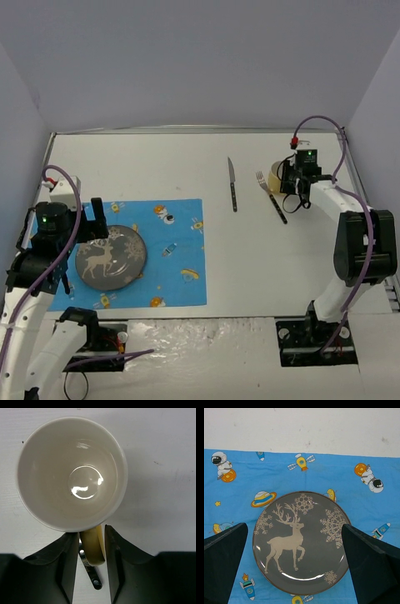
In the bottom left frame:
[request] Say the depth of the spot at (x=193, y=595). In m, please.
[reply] 0.029 meters
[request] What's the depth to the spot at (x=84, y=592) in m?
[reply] 0.224 meters
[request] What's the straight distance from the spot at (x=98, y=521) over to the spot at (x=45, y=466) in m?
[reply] 0.063 meters
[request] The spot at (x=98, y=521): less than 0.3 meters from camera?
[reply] Yes
